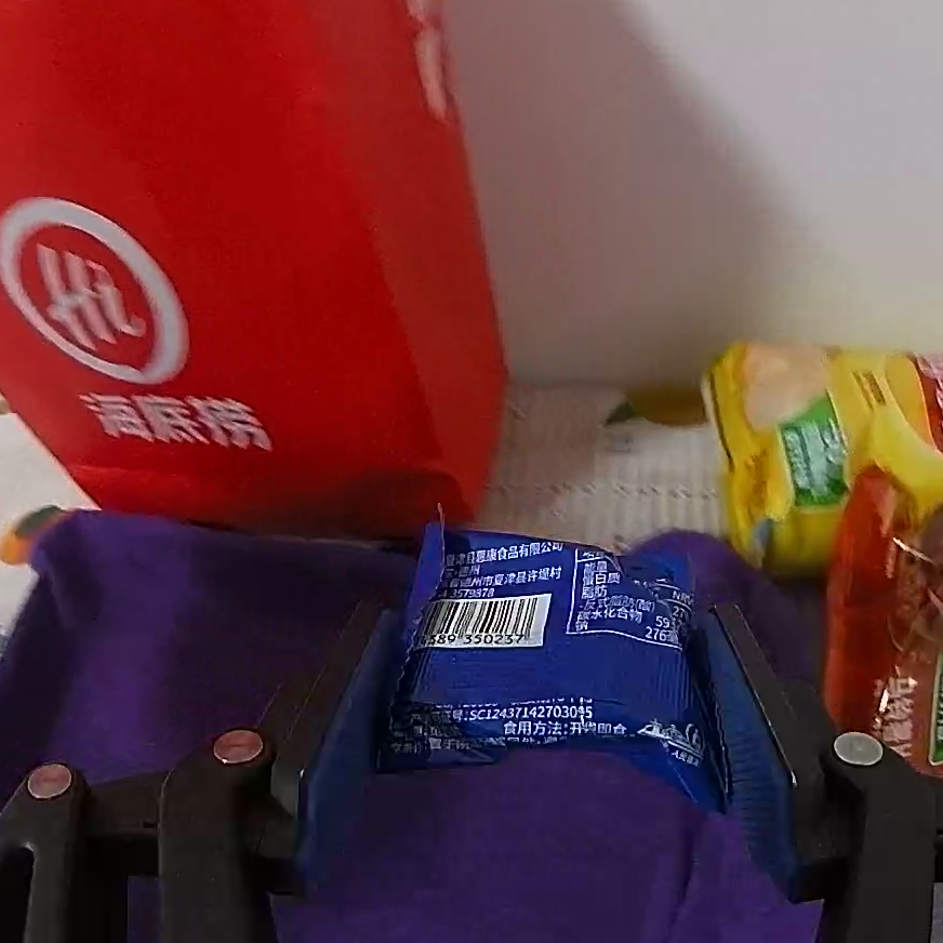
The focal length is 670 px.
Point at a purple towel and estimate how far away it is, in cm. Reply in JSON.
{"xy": [538, 930], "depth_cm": 17.9}
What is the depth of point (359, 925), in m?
0.181
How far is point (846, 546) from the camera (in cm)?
21.9
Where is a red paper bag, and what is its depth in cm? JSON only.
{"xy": [171, 173], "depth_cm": 14.7}
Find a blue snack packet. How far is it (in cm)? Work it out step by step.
Position in the image: (532, 641)
Opposite edges: (403, 646), (698, 681)
Span in the image = sqrt((698 - 403)^2 + (681 - 646)^2) = 297 px
Physical span ≈ 4.7 cm
Depth = focal length * physical span / span in the image = 670 * 4.7 / 297 = 10.6 cm
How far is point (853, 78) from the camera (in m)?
0.225
